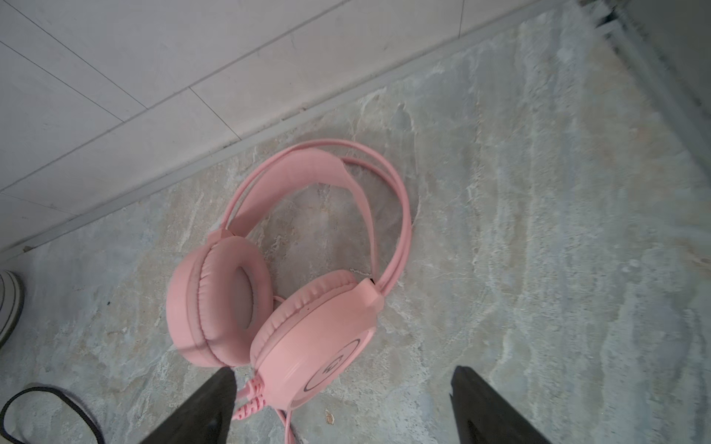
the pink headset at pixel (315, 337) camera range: 15.3 cm.
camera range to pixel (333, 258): 26.3 cm.
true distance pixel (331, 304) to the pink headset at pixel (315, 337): 2.2 cm.
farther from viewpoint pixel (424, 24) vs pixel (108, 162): Pixel (108, 162).
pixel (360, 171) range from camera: 27.6 cm.
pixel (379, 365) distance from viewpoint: 22.8 cm.
